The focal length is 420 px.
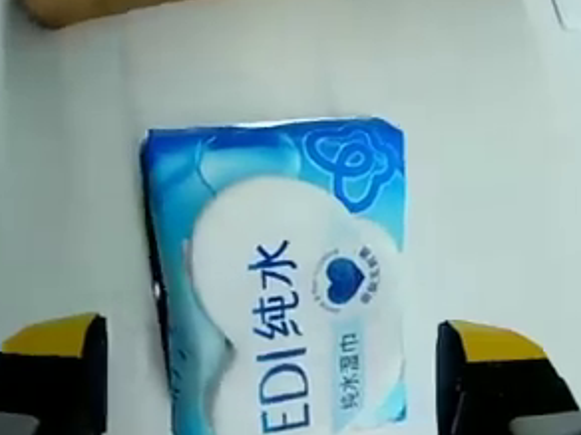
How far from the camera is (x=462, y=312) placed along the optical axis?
0.23 m

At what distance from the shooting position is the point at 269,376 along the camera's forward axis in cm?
13.9

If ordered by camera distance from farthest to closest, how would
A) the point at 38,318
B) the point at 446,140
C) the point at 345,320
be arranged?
the point at 446,140, the point at 38,318, the point at 345,320

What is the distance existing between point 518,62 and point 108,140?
0.821 ft

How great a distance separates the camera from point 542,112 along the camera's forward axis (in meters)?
0.24

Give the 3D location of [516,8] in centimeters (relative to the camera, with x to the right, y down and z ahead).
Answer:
(15.9, -13.3, 23.0)

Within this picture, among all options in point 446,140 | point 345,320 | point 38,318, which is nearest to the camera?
point 345,320

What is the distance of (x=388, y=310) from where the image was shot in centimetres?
15.1

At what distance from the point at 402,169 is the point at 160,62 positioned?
0.13m

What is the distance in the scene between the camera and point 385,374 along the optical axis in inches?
6.00

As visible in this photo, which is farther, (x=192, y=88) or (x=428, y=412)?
(x=428, y=412)

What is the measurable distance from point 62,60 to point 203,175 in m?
0.12

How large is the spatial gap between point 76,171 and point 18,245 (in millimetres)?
51

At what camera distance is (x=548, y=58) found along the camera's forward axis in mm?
237

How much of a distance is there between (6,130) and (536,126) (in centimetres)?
31.3

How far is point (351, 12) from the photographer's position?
207mm

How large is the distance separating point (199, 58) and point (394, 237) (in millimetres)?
126

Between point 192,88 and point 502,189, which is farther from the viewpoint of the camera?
point 502,189

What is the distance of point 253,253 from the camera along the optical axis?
13.6 centimetres

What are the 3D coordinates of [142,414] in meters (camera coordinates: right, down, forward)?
(-0.076, 0.111, 0.201)

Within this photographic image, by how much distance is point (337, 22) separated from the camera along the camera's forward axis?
20.6cm

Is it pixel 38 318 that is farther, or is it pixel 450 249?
pixel 450 249

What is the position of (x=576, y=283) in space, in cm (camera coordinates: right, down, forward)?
(20.7, 5.8, 25.3)
